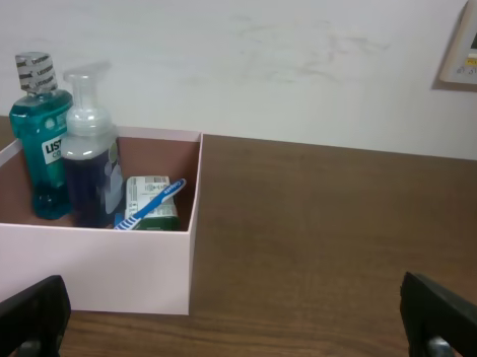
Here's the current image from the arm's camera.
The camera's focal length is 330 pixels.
| gap fingertips the blue toothbrush near (x=172, y=191) (inches) | 11.7 |
| range to the blue bottle near (x=39, y=112) from gripper tips (inches) | 11.9 |
